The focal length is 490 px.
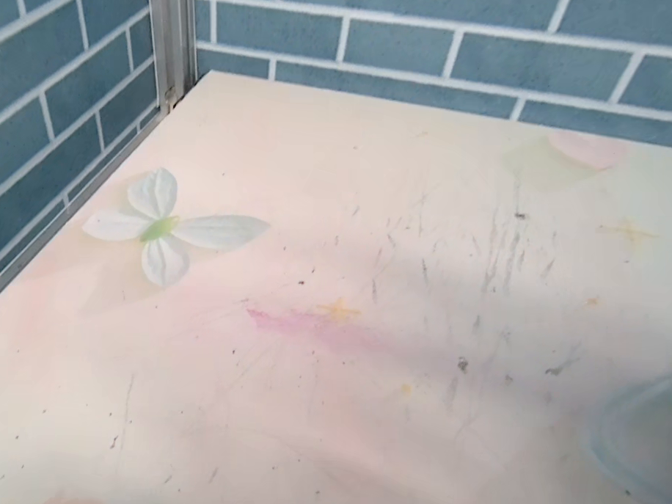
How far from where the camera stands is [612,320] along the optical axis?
0.307m

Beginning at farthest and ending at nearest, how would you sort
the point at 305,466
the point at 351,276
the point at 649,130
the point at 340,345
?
the point at 649,130, the point at 351,276, the point at 340,345, the point at 305,466

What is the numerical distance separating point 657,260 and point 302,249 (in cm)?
20.6

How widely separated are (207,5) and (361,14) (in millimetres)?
136

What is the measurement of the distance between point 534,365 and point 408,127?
0.219m

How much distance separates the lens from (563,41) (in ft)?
1.476

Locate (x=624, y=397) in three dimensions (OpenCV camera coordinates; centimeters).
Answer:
(12.9, 6.6, 26.9)

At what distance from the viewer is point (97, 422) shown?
0.666 feet

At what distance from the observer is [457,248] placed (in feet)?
1.094

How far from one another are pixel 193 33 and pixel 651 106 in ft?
1.234

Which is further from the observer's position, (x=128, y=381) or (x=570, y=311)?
(x=570, y=311)

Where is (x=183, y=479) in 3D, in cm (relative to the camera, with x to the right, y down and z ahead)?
(-6.4, 9.0, 19.3)

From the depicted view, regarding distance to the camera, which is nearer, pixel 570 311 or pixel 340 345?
pixel 340 345

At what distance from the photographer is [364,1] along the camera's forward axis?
1.465ft

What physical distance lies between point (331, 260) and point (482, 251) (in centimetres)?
9.2

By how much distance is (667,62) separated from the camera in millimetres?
451

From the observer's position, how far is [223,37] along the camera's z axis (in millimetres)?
475

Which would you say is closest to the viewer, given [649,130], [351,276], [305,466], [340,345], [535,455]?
[305,466]

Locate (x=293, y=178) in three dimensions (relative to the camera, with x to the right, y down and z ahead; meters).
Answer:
(-0.034, -0.047, 0.365)

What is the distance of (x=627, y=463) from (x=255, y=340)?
0.550 feet

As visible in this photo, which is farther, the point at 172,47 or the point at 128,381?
the point at 172,47

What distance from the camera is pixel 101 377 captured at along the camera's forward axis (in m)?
0.221

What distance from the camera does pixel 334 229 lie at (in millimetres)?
330
